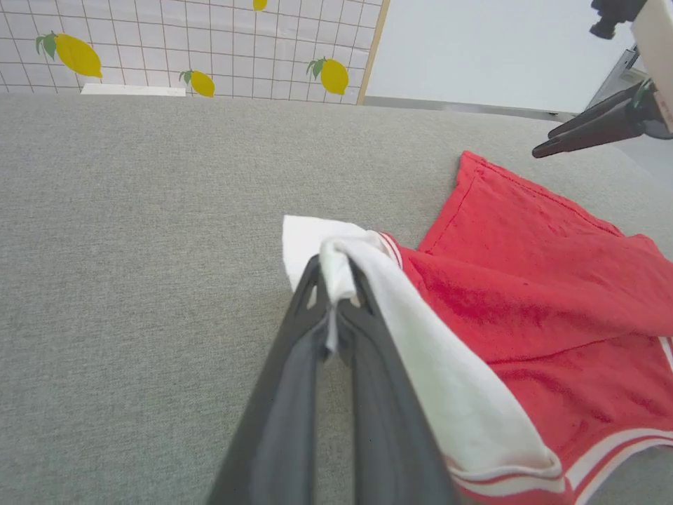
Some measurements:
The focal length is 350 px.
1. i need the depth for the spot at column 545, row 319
232 mm
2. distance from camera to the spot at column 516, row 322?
230 mm
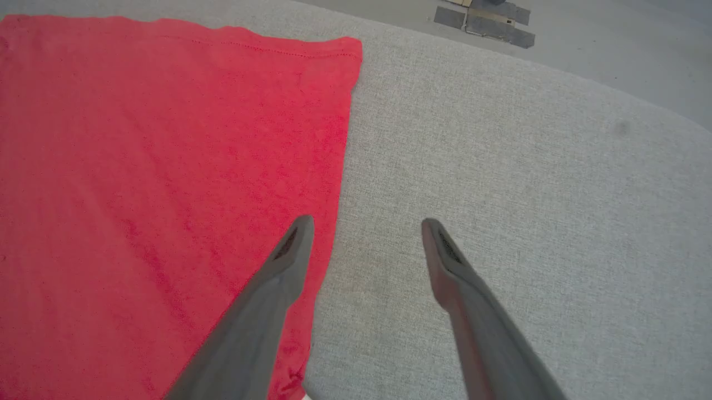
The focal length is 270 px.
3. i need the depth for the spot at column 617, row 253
215 mm
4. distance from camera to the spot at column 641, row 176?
232 mm
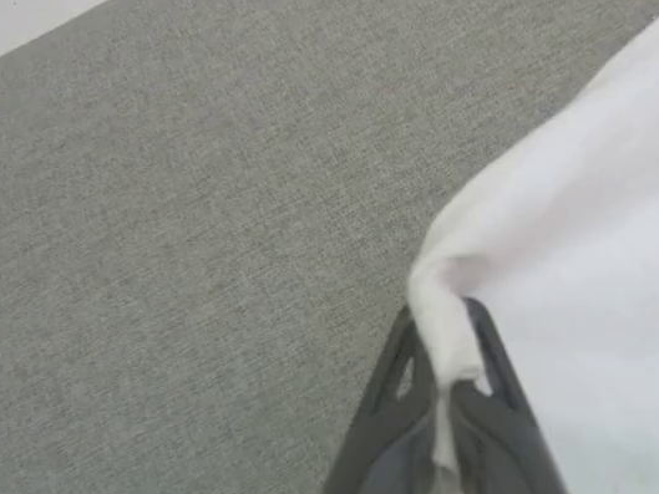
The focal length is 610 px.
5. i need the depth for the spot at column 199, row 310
182 mm
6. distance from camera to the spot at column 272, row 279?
180 mm
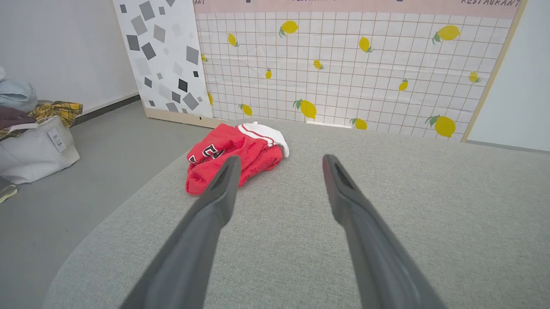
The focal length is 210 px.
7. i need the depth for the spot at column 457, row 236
243 mm
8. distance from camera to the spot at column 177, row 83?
1238 mm
